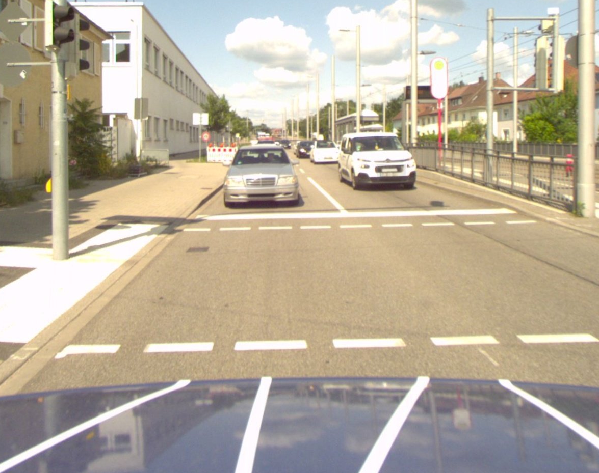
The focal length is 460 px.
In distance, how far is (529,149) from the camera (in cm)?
3039

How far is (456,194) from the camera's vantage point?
12.2 m

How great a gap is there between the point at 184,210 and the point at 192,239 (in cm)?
281

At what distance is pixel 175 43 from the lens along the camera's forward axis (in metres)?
37.2

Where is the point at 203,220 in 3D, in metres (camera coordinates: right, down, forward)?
(-2.03, -0.36, 9.73)

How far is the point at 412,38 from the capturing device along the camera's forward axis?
17900mm

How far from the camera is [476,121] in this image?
215ft

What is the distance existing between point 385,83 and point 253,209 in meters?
55.9

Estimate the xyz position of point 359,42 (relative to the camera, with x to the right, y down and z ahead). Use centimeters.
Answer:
(396, -1281, 2919)

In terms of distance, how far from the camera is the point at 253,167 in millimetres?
12311

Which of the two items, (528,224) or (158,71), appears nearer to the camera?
(528,224)

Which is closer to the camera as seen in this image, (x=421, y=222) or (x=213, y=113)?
(x=421, y=222)

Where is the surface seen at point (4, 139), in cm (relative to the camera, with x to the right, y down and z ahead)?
(-795, -256, 1170)

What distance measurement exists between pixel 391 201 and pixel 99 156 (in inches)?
414

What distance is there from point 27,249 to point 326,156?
2357cm

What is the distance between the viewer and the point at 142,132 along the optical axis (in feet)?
91.8

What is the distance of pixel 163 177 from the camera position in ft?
62.0

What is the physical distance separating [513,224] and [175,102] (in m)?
34.9

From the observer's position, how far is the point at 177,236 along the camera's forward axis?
8222 millimetres

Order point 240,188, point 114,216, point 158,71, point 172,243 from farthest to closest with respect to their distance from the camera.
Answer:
point 158,71, point 240,188, point 114,216, point 172,243

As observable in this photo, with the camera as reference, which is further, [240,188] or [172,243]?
[240,188]

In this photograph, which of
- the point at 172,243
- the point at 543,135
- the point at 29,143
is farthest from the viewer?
the point at 543,135

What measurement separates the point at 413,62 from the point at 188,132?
3272cm
